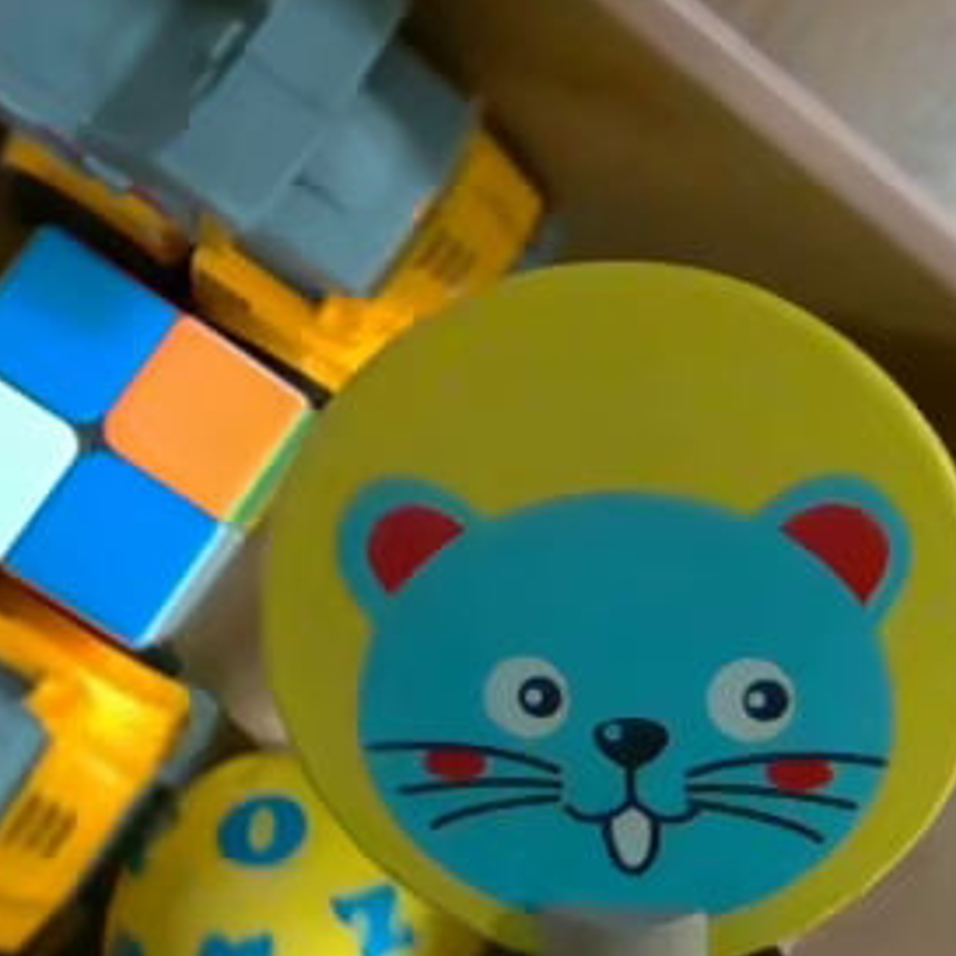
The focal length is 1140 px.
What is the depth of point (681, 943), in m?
0.080
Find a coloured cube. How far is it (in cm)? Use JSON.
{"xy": [89, 439], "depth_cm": 18.1}
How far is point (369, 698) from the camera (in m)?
0.081
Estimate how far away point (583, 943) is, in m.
0.080
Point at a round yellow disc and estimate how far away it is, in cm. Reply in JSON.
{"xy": [632, 632], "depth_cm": 7.8}
